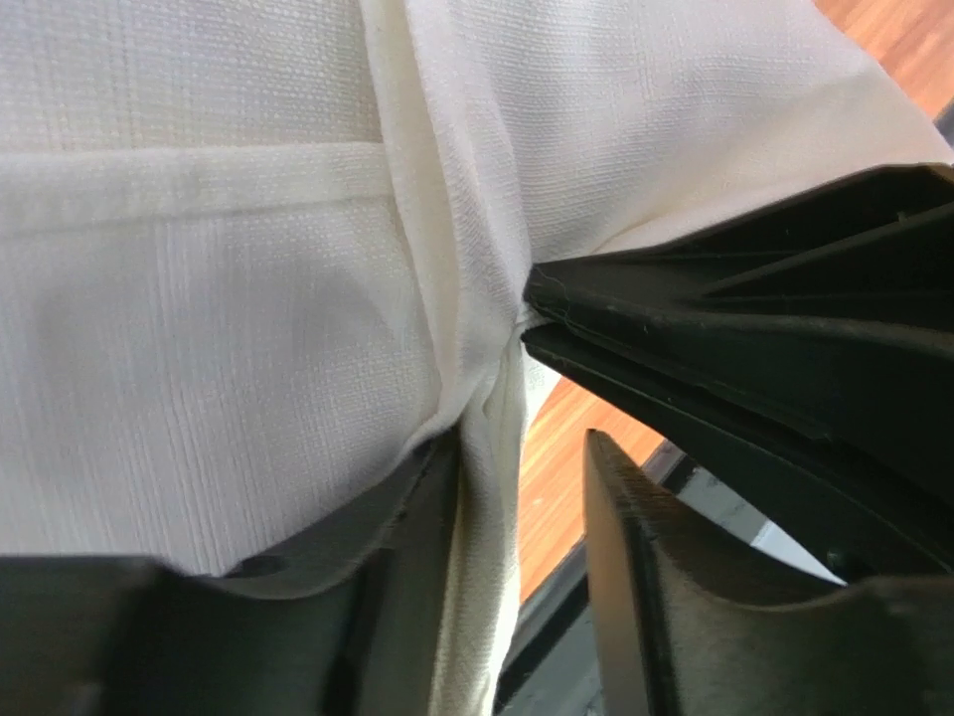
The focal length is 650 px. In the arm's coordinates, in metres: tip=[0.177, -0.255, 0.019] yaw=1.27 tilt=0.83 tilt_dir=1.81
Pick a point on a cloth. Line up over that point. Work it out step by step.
Cloth: pixel (228, 197)
Spot straight below the gripper: (518, 446)
Offset right in the picture ≈ -0.050 m
Offset up in the picture ≈ 0.063 m
Picture right, in the arm's axes = (cos(yaw), sin(yaw)) = (cos(1.27), sin(1.27)) = (0.296, 0.955)
Picture up, in the arm's axes = (-sin(yaw), cos(yaw)) = (-0.955, 0.296)
Move = offset right × picture right + offset up × picture up = -0.050 × (0.296, 0.955) + 0.063 × (-0.955, 0.296) = (-0.075, -0.029) m
New position = tip + move = (0.177, -0.255) + (-0.075, -0.029) = (0.102, -0.284) m
Distance to move = √((-0.075)² + (-0.029)²) = 0.080 m
Lined up to begin with (within 0.02 m)? 0.080 ≥ 0.02, so no
